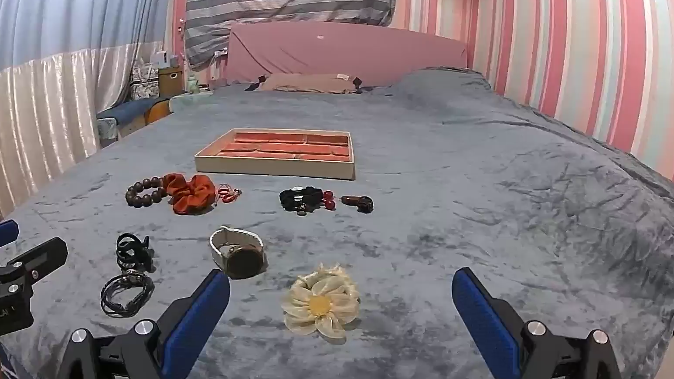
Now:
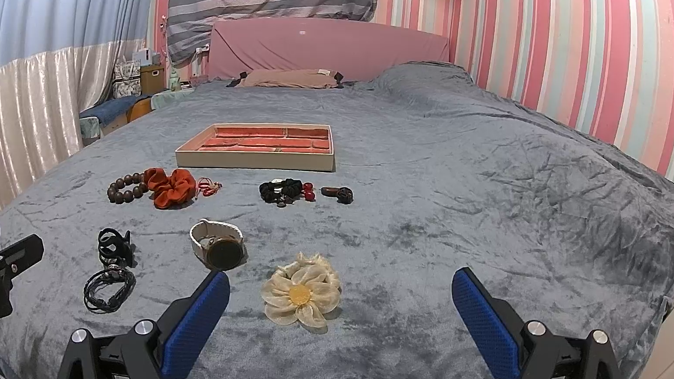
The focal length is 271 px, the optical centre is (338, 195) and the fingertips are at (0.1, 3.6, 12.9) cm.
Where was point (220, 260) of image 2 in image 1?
[240, 269]
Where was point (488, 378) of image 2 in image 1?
out of view
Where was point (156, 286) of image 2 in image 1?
[175, 293]
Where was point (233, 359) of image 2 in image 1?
[252, 367]
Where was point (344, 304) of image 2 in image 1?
[363, 315]
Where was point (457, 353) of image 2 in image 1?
[472, 366]
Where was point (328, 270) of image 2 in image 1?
[348, 282]
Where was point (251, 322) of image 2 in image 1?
[270, 332]
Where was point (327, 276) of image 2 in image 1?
[346, 288]
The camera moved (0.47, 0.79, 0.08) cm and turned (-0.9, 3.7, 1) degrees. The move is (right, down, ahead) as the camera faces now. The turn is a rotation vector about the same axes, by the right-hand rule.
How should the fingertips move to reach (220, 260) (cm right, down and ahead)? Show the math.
In image 1: (240, 269)
Lens distortion: small
With the camera's turn undone = (240, 269) rotated by (0.9, -3.7, -1) degrees = (221, 268)
Disparity in y = 268 - 260 = 8 px, too small to triangulate
Estimated depth ≈ 27.4 cm
Right of the camera ≈ -13.1 cm
Down from the camera ≈ 7.2 cm
Offset = (right, down, depth) - fingertips = (-13.1, 7.2, 27.4) - (0.1, 3.6, 12.9) = (-13.2, 3.6, 14.5) cm
Between the fingers? no
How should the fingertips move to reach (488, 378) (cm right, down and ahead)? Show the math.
In image 1: out of view, so can't triangulate
Estimated depth ≈ 17.1 cm
Right of the camera ≈ 13.4 cm
Down from the camera ≈ 16.3 cm
Offset = (right, down, depth) - fingertips = (13.4, 16.3, 17.1) - (0.1, 3.6, 12.9) = (13.3, 12.7, 4.2) cm
Between the fingers? no
